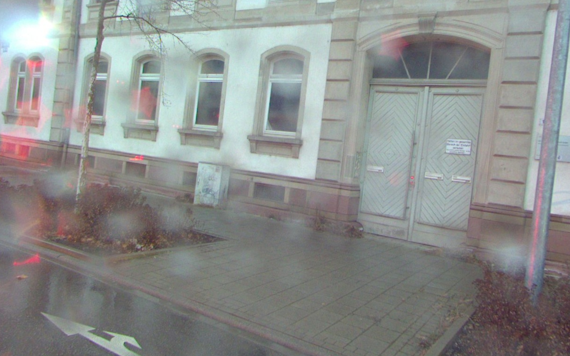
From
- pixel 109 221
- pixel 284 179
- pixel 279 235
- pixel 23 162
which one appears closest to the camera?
pixel 109 221

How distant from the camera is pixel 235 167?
456 inches

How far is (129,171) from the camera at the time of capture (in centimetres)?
1392

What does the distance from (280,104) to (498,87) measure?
16.1 feet

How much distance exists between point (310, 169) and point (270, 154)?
1.17 metres

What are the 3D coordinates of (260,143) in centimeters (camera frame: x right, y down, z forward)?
(-58, -82, 1115)

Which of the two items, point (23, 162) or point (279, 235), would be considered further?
point (23, 162)

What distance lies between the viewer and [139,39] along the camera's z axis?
13.7 meters

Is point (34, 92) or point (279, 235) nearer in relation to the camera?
point (279, 235)

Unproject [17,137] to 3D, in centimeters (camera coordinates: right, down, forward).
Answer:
(-963, -140, 1688)

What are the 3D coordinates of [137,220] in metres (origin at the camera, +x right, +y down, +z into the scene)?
(-2.29, 0.63, 7.25)

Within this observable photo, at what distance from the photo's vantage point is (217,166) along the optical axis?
11328mm

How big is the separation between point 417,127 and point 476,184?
5.39 feet

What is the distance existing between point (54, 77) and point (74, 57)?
1.13m

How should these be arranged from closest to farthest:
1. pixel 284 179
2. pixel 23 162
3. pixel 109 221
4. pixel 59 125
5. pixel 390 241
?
1. pixel 109 221
2. pixel 390 241
3. pixel 284 179
4. pixel 59 125
5. pixel 23 162

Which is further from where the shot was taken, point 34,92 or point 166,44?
point 34,92

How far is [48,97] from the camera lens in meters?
15.9

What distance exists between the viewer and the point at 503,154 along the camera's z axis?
8114 mm

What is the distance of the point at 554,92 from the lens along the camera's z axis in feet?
25.5

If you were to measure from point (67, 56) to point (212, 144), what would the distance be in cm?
682

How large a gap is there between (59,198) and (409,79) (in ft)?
23.5

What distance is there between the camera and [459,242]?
8.95 meters

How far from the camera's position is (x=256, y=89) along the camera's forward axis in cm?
1129
